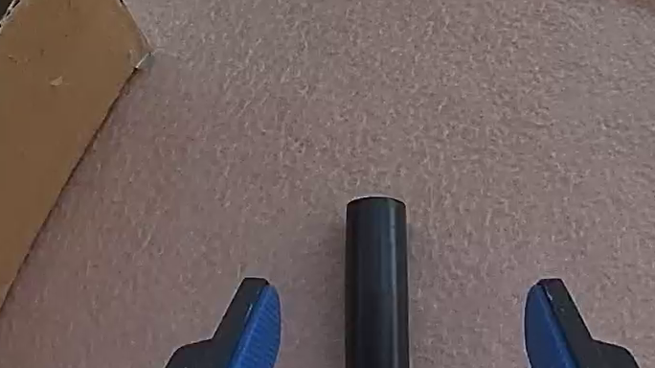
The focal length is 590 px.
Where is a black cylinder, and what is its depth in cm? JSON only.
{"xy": [376, 305], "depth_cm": 14.6}
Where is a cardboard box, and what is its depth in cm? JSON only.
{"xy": [34, 146], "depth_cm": 15.2}
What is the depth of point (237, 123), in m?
0.184
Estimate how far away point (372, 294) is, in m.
0.147
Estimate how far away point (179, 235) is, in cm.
17.0
